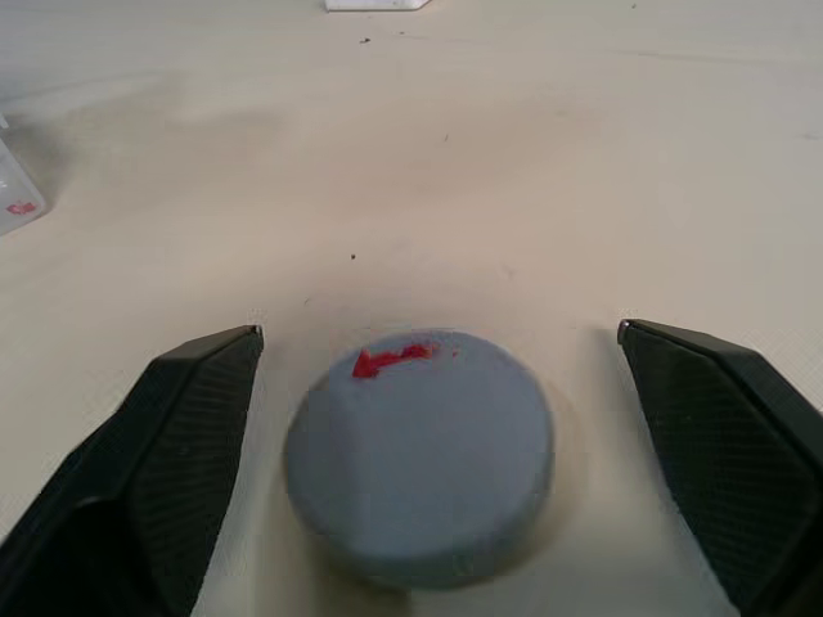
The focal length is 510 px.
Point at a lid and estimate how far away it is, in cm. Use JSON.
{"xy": [419, 454], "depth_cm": 7.7}
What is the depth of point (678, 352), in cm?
7.9
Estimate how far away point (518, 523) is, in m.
0.071
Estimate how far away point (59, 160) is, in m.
0.214
